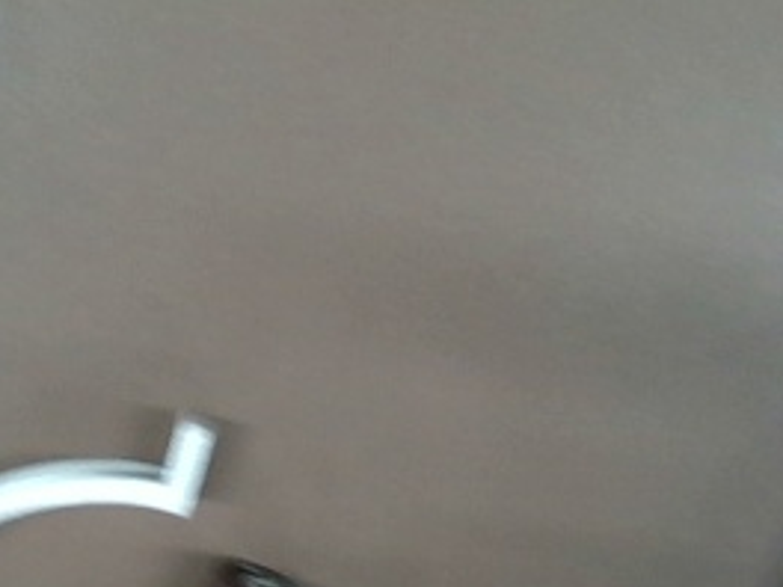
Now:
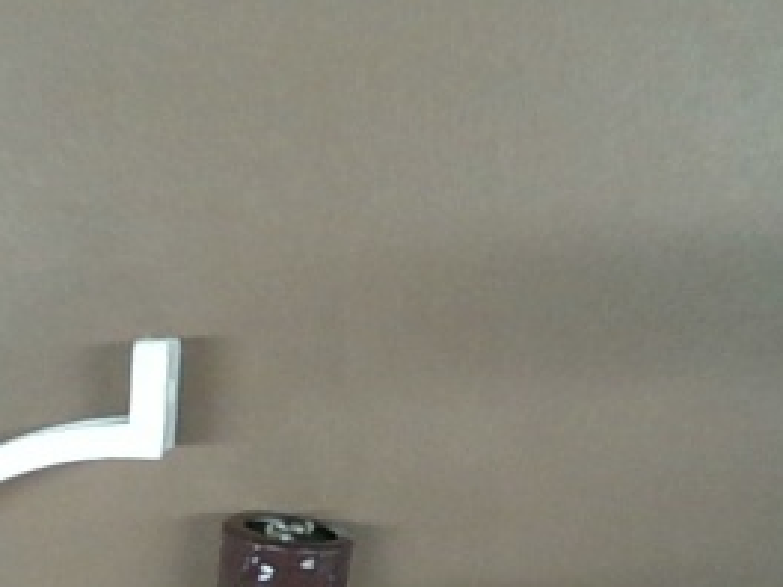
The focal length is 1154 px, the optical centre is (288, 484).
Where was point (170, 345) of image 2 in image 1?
[207, 437]
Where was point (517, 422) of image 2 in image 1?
[452, 538]
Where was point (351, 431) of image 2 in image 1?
[326, 516]
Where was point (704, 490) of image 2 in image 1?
out of view
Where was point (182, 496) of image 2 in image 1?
[187, 537]
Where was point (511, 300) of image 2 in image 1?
[470, 448]
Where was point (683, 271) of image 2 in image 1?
[603, 456]
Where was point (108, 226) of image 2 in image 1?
[179, 321]
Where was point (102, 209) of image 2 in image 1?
[177, 307]
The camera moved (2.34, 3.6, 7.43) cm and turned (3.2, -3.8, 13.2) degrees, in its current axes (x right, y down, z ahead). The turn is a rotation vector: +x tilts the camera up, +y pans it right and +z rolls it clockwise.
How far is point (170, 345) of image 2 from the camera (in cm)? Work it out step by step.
Match in image 1: (207, 437)
Lens distortion: small
With the camera's turn undone = (207, 437) rotated by (-3.2, 3.8, -13.2) degrees = (282, 512)
Shift in y = 512 - 345 = 167 px
Pixels from centre = 512 - 484 = 28 px
Depth = (focal length * move down - pixels from centre * move ahead) / shift = (1154 * 3.6 - 28 * 7.43) / 167 = (4154.4 - 208.04) / 167 = 3946.36 / 167 = 23.6 cm
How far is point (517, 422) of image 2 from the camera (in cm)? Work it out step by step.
Match in image 1: (452, 538)
Lens distortion: small
With the camera's turn undone = (452, 538) rotated by (-3.2, 3.8, -13.2) degrees = (547, 555)
Shift in y = 555 - 422 = 133 px
Pixels from centre = 555 - 484 = 71 px
Depth = (focal length * move down - pixels from centre * move ahead) / shift = (1154 * 3.6 - 71 * 7.43) / 133 = (4154.4 - 527.53) / 133 = 3626.87 / 133 = 27.3 cm
